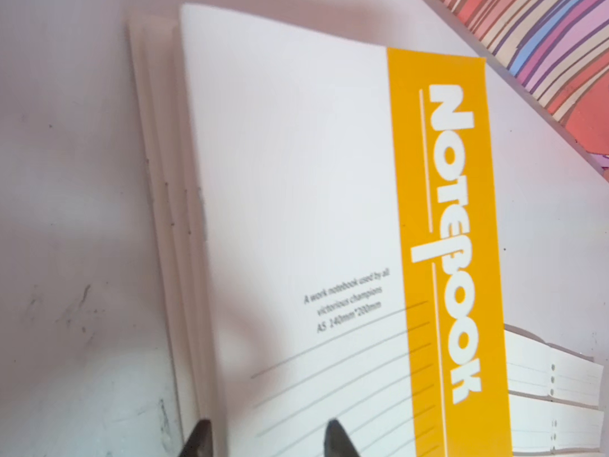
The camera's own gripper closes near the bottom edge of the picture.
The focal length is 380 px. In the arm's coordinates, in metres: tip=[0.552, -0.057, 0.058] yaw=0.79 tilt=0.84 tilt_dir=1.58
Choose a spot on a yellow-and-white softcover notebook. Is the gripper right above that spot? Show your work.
Yellow-and-white softcover notebook: pixel (317, 142)
Spot straight below the gripper: (237, 425)
Gap right in the picture ≈ 0.027 m
Gap up in the picture ≈ 0.080 m
Picture right, in the arm's axes = (cos(yaw), sin(yaw)) = (cos(0.79), sin(0.79)) = (0.704, 0.710)
Picture up, in the arm's axes = (-sin(yaw), cos(yaw)) = (-0.710, 0.704)
Move = gap right × picture right + gap up × picture up = 0.027 × (0.704, 0.710) + 0.080 × (-0.710, 0.704) = (-0.038, 0.075) m
Goal = tip + move = (0.552, -0.057) + (-0.038, 0.075) = (0.514, 0.018) m
Length of the move = √((-0.038)² + 0.075²) = 0.084 m
Lined up (within 0.02 m)? 0.084 ≥ 0.02, so no
